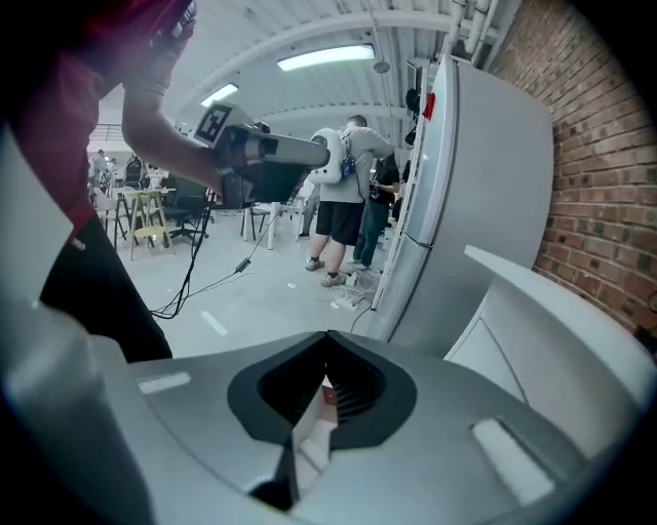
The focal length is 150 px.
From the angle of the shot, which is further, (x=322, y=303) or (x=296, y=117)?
(x=296, y=117)

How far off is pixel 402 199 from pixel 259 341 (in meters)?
1.73

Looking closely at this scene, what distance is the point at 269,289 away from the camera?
1203 mm

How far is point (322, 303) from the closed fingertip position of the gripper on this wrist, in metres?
1.12

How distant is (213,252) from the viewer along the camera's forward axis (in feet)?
5.17

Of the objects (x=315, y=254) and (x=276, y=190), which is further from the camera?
(x=315, y=254)

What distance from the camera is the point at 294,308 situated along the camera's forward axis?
106.3 cm

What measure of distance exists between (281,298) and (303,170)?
1069 millimetres

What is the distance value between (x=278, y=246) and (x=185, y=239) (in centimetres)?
138.8

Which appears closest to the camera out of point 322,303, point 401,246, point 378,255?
point 401,246

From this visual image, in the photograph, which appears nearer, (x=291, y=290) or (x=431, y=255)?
(x=431, y=255)

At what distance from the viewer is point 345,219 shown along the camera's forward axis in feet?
4.13

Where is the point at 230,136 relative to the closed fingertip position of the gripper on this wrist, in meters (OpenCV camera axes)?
(-0.111, -0.200, 0.034)

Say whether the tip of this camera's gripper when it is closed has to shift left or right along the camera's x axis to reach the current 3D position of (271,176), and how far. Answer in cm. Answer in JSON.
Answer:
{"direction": "left", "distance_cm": 7.2}

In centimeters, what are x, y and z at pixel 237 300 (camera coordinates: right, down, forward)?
(-63.9, 30.1, 98.6)

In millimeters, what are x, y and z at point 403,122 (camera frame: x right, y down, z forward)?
(1531, -2759, 2368)

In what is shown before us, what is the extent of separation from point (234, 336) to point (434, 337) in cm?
100.0

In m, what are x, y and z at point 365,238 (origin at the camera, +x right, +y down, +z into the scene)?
(0.485, -0.258, 1.968)

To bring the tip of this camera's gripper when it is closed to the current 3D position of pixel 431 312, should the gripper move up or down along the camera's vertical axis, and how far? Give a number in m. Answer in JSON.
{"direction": "down", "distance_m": 0.169}

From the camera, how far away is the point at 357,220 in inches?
50.47

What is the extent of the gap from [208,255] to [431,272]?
197.4cm

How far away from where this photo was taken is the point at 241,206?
191mm

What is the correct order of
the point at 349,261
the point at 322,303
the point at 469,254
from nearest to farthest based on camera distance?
the point at 469,254 < the point at 322,303 < the point at 349,261

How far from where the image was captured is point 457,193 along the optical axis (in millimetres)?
422

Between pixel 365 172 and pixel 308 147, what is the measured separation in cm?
119.8

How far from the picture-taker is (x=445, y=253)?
48.7 centimetres

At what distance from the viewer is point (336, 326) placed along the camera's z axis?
3.195ft
